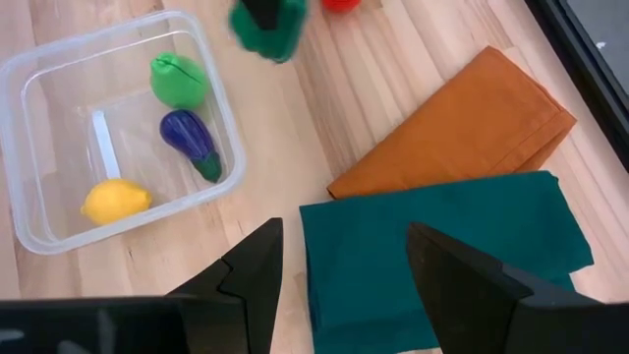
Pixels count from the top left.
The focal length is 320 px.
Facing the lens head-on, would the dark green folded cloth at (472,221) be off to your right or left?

Left

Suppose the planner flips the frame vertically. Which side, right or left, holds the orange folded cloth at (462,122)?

Right

